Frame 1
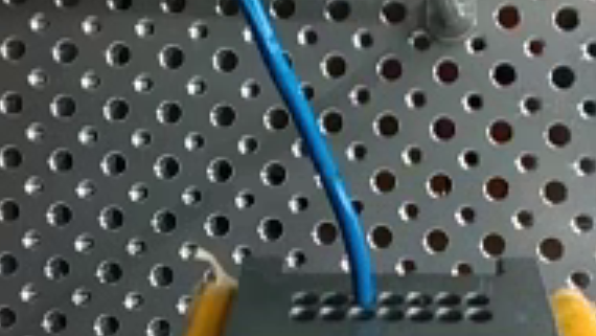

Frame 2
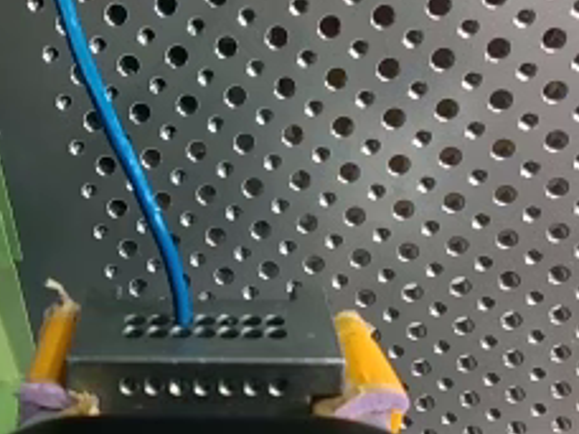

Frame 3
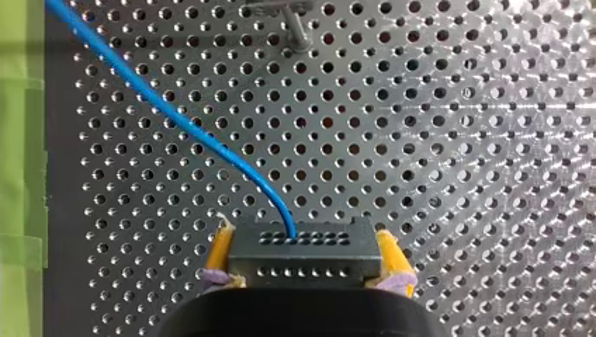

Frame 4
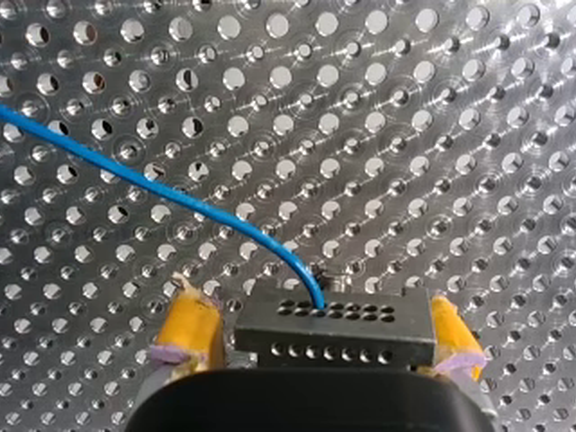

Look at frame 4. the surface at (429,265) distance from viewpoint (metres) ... 0.268
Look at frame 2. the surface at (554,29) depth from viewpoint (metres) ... 0.299
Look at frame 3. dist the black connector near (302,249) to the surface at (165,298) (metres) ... 0.266
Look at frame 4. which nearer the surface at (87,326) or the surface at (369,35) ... surface at (369,35)
